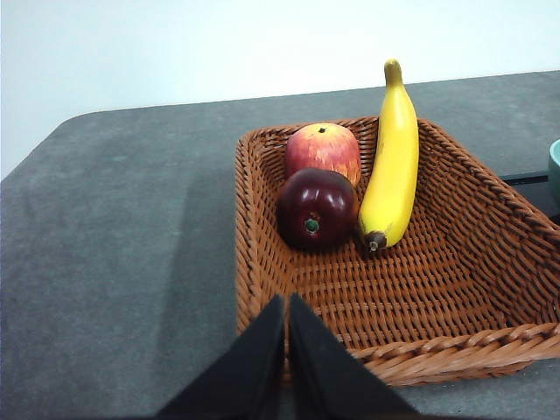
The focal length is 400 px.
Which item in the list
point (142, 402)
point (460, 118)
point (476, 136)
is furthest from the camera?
point (460, 118)

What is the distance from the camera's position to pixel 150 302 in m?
0.295

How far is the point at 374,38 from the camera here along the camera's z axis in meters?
0.683

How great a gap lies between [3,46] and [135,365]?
61.0 cm

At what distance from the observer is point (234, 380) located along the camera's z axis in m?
0.076

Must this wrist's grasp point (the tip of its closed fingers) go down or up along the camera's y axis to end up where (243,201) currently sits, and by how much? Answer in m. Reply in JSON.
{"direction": "up", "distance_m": 0.036}

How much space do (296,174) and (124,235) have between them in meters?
0.176

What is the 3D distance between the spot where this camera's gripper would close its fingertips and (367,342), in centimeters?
14.2

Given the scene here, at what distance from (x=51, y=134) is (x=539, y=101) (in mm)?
752

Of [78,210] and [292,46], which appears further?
[292,46]

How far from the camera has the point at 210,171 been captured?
0.473 metres

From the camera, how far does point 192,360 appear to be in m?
0.250

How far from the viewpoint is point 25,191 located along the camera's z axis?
17.96 inches

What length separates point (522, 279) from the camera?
249 millimetres

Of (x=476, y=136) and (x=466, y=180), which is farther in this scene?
(x=476, y=136)

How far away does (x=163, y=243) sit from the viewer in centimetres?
35.6

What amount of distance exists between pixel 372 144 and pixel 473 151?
6.00 inches

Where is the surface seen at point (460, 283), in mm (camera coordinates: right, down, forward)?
(123, 51, 283)

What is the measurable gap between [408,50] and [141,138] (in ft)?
1.561

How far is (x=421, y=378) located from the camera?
21.4cm

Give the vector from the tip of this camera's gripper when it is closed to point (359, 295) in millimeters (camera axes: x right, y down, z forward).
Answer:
(50, 30, 155)

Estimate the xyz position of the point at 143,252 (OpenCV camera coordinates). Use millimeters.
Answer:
(-124, 36, 347)

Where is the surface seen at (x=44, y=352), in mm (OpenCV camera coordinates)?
(-159, 93, 262)

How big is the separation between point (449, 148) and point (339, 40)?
408 millimetres

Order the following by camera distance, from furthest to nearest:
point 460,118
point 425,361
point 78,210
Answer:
point 460,118, point 78,210, point 425,361

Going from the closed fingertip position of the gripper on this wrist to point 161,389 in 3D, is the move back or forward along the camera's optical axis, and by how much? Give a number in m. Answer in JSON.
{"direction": "forward", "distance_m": 0.111}

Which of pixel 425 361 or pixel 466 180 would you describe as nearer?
pixel 425 361
